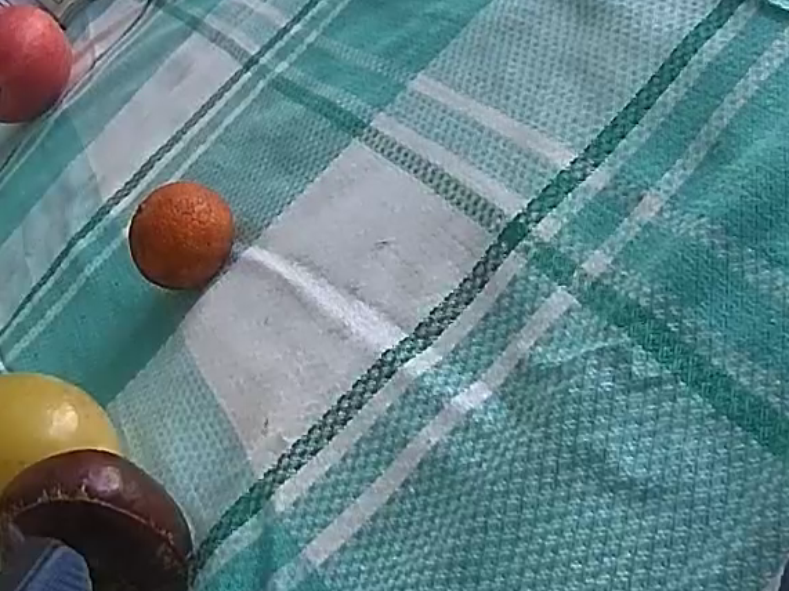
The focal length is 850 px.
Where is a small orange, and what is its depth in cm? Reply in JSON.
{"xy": [183, 224], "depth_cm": 23.2}
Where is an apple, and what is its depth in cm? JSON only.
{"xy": [14, 62], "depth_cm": 41.1}
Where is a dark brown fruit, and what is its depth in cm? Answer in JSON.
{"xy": [90, 499], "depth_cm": 15.8}
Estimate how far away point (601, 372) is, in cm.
15.2
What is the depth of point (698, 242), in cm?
15.5
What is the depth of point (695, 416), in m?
0.14
